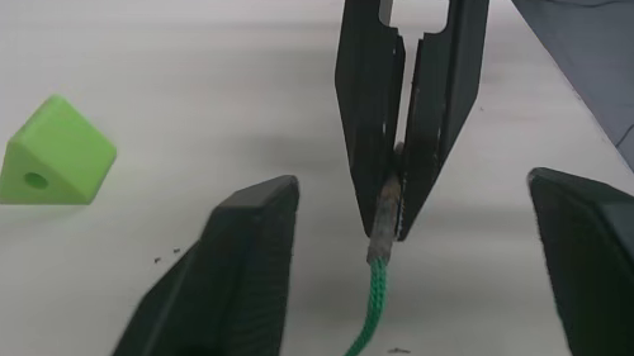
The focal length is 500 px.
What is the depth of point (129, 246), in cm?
16.2
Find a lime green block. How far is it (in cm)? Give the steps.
Pixel: (53, 155)
Edge pixels: (20, 205), (91, 124)
Apparent size = sqrt((91 - 20)^2 + (205 - 124)^2) = 108 px
Actual size ≈ 3.6 cm
Distance = focal length * actual size / apparent size = 500 * 3.6 / 108 = 16.7 cm
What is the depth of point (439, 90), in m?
0.12
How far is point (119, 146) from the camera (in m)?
0.20
